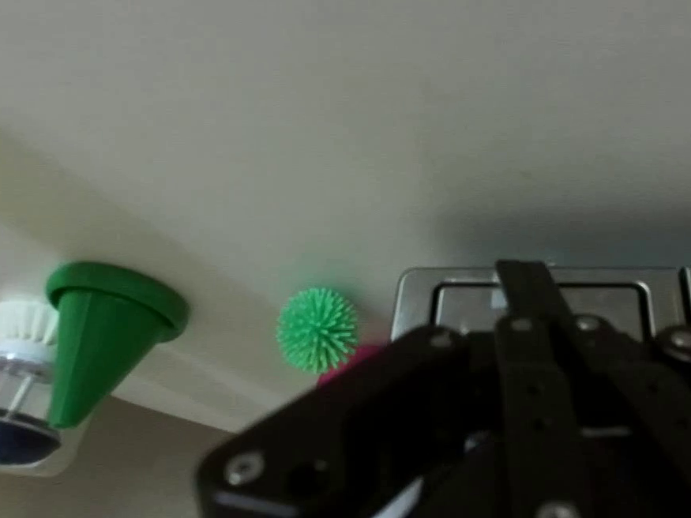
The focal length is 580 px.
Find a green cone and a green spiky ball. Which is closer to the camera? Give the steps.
Green cone: pixel (122, 311), depth ≈ 28.6 cm
Green spiky ball: pixel (318, 339), depth ≈ 25.7 cm
Compare the depths: 25.7 < 28.6
Closer to the camera: green spiky ball
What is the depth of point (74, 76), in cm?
18.0
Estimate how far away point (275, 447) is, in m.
0.090
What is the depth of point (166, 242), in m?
0.259
